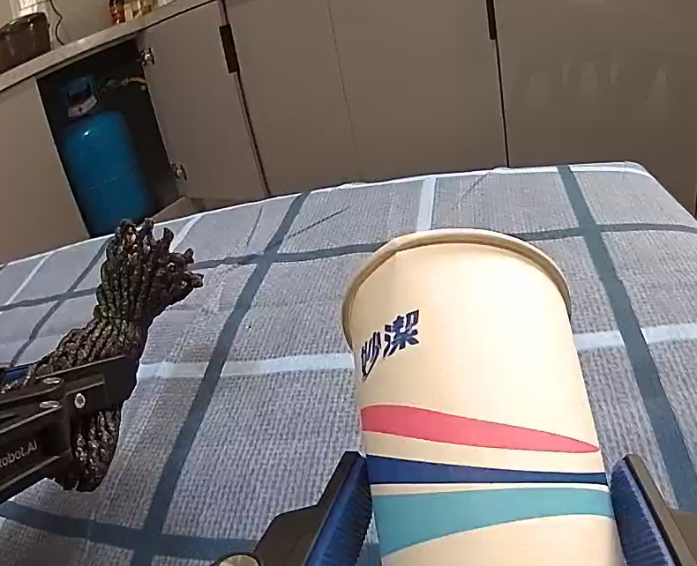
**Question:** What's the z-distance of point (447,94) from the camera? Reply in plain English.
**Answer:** Looking through the camera, point (447,94) is about 116.8 centimeters away.

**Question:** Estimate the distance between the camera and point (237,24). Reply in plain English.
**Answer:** Point (237,24) has a depth from the camera of 142.9 centimeters.

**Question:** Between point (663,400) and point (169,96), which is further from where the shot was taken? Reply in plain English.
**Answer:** Between point (169,96) and point (663,400), the more distant from the lens is point (169,96).

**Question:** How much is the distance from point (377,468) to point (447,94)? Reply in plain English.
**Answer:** The direct distance between point (377,468) and point (447,94) works out to 117.7 centimeters.

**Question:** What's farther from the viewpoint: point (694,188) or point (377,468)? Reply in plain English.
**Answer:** Of the two, point (694,188) and point (377,468), the farther is point (694,188).

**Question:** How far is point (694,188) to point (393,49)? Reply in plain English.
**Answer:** The direct distance between point (694,188) and point (393,49) works out to 73.7 centimeters.

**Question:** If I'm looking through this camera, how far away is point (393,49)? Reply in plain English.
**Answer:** The scene depth at point (393,49) is 118.9 centimeters.

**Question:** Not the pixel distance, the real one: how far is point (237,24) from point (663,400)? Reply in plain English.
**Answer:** In the real scene, point (237,24) and point (663,400) are separated by 154.4 centimeters, point to point.

